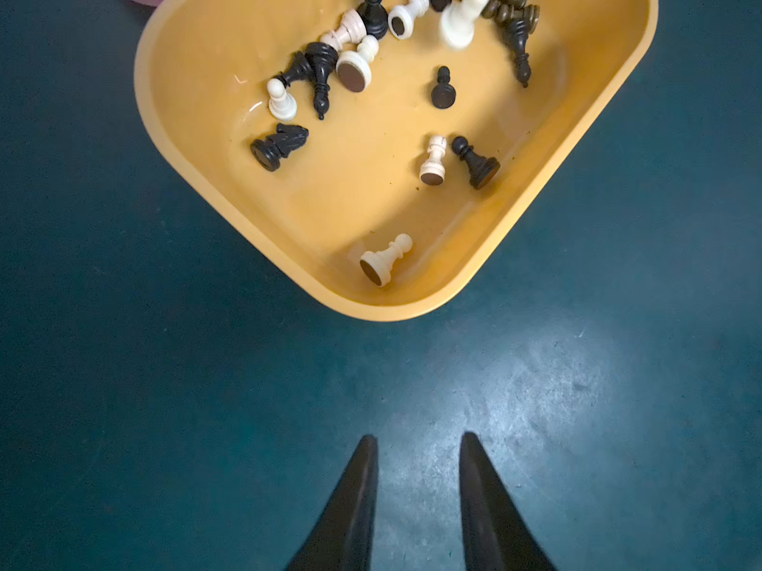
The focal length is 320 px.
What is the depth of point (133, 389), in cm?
17.0
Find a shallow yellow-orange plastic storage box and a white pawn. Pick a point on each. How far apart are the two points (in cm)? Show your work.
Shallow yellow-orange plastic storage box: pixel (347, 195), depth ≈ 19.3 cm
White pawn: pixel (375, 260), depth ≈ 17.6 cm
Offset in the image plane ≈ 4.3 cm
Depth offset = 19.3 − 17.6 = 1.7 cm
Distance = √(offset in the image plane² + depth offset²) = √(4.3² + 1.7²) = 4.6 cm
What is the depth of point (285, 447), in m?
0.18
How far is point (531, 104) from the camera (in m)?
0.22
